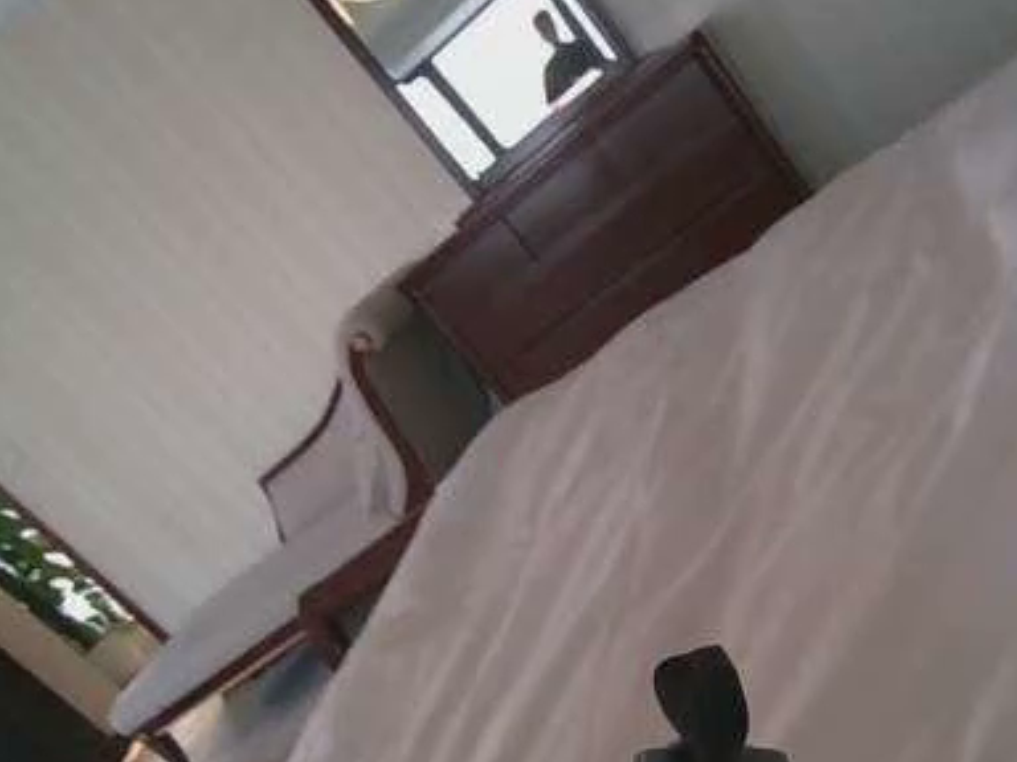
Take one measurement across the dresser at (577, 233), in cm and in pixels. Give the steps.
Actual span ≈ 112.2 cm
Edges: (442, 327), (754, 112)
Apparent span = √((754 - 442)² + (327 - 112)²) = 379 px
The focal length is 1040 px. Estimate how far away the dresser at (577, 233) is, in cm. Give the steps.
Distance from the camera = focal length × actual span / apparent span = 1040 × 112.2 / 379 = 307.9 cm
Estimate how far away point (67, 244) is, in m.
3.662
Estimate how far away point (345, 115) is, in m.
3.384
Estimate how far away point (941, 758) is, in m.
0.480
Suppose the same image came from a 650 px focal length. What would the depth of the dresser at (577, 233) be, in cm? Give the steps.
Distance from the camera = focal length × actual span / apparent span = 650 × 112.2 / 379 = 192.4 cm
